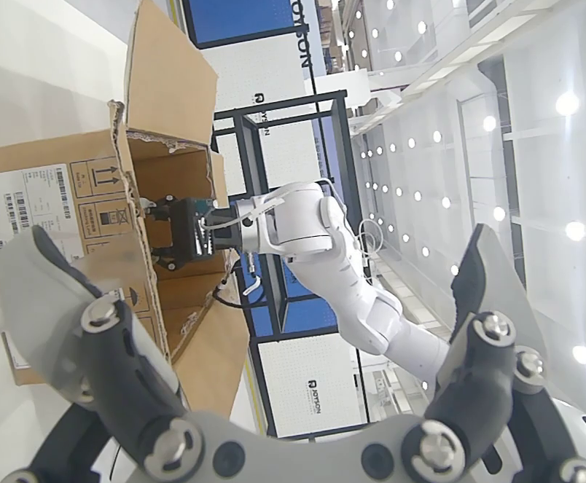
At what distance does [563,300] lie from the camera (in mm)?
4454

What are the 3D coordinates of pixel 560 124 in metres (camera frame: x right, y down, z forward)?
(3.377, -1.470, 4.081)

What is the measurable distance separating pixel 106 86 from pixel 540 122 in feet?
17.449

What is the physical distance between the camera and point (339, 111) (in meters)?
1.076

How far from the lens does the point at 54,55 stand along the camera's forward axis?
0.452 metres

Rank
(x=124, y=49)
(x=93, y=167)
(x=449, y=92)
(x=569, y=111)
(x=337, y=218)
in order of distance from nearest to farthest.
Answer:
(x=93, y=167)
(x=337, y=218)
(x=124, y=49)
(x=569, y=111)
(x=449, y=92)

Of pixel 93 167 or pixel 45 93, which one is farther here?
pixel 45 93

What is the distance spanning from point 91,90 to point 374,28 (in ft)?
21.155

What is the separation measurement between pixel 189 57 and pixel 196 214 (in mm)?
209

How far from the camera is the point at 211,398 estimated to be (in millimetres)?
421

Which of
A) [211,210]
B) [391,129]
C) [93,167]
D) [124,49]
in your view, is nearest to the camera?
[93,167]

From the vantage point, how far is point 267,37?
9.768 ft

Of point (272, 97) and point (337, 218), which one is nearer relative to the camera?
point (337, 218)

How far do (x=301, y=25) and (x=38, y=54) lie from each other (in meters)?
3.025

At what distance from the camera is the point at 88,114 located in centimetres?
52.5

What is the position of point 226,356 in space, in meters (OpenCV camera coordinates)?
(-0.094, 0.163, 0.510)

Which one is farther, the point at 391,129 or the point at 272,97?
the point at 391,129

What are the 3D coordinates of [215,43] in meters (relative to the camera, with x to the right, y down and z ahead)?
(-0.704, -1.782, 3.010)

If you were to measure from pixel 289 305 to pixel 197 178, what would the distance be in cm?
104.8

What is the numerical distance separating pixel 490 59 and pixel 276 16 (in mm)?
3650

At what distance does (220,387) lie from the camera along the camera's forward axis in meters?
0.456

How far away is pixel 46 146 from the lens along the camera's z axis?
0.314 metres

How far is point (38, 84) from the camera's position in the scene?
419 millimetres
